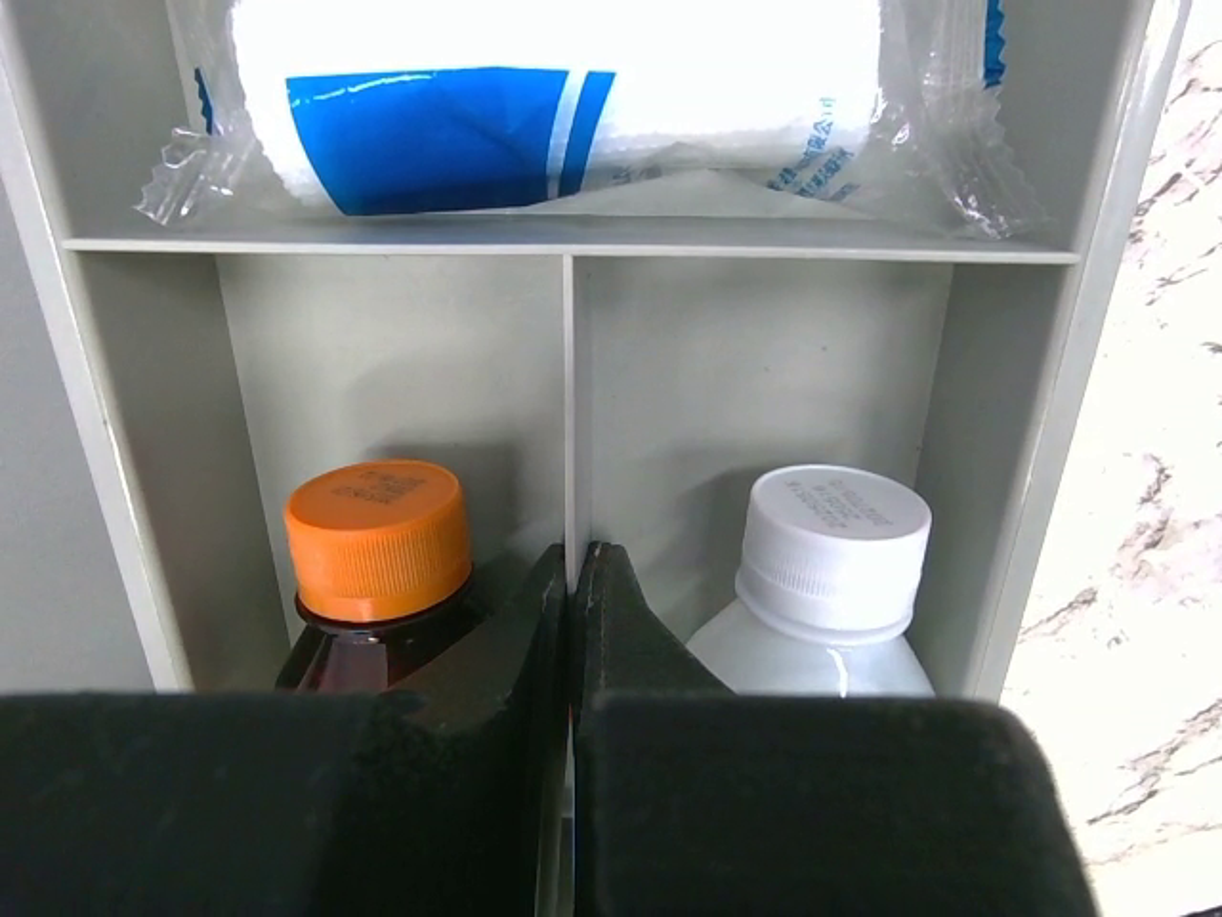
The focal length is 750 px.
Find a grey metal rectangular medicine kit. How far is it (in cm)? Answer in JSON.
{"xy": [608, 371], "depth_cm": 17.6}
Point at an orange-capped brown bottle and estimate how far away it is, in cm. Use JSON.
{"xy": [379, 535], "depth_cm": 14.3}
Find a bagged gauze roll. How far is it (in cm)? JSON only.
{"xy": [384, 106], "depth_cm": 13.3}
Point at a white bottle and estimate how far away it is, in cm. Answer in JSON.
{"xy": [816, 621], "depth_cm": 14.0}
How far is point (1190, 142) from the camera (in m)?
0.229
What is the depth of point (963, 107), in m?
0.143
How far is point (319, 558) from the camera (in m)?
0.144
